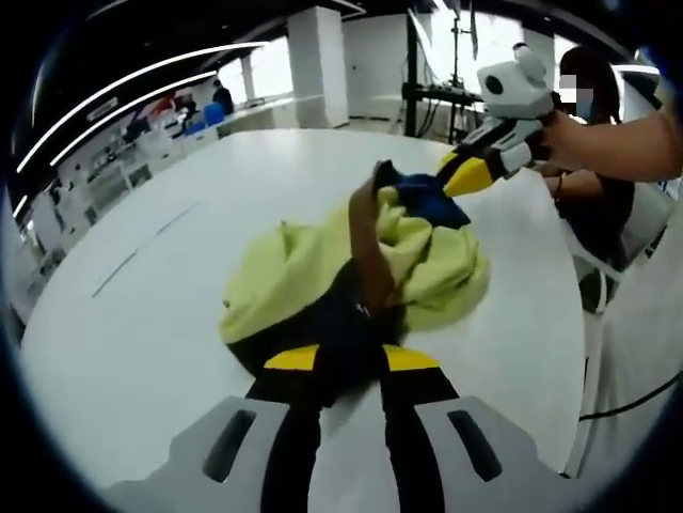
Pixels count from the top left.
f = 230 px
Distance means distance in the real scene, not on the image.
The point at column 449, row 288 and the point at column 260, row 70 are 6086 millimeters apart.
Between the point at column 304, row 160 and the point at column 375, row 181, the distance is 289 millimeters.
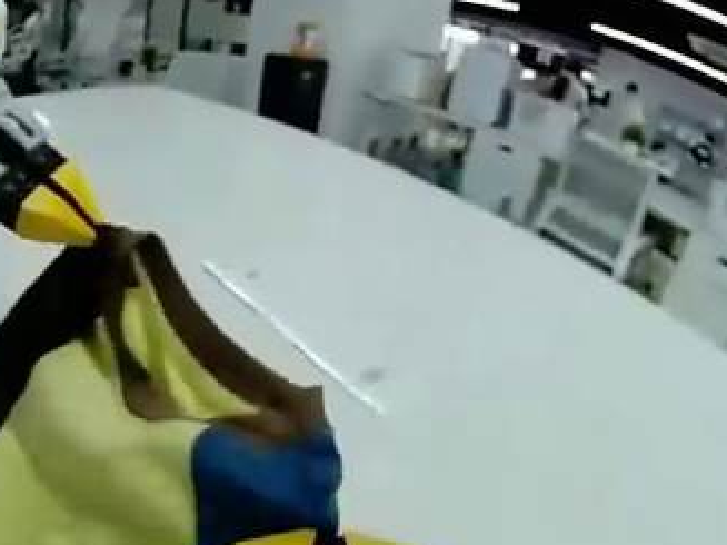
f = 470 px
The point at column 356, row 43 and the point at column 381, row 399 are 2689 millimeters apart.
Between the point at column 56, row 305 and the point at column 276, row 368, the distance is 213 millimeters.
